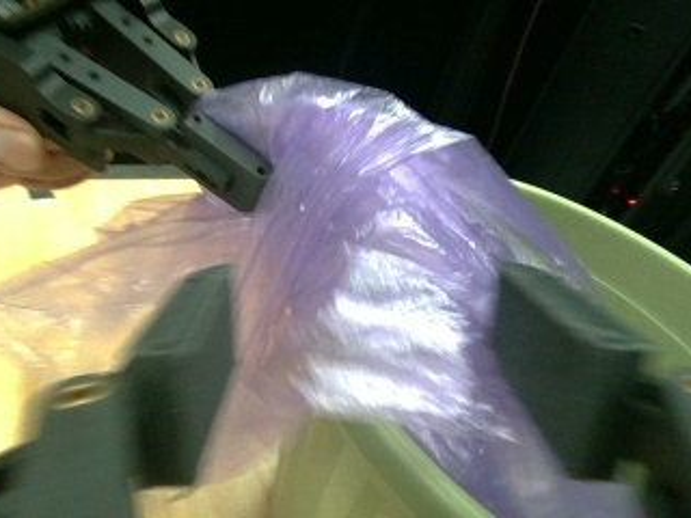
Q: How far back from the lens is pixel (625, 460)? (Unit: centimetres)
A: 7.1 cm
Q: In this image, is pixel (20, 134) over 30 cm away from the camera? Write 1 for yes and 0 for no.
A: 0
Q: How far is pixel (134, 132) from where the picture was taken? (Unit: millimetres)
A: 147 mm
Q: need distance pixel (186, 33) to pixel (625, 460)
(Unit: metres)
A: 0.177 m
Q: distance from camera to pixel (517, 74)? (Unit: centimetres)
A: 141.3 cm
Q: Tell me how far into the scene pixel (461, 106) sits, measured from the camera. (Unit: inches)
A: 57.7 in
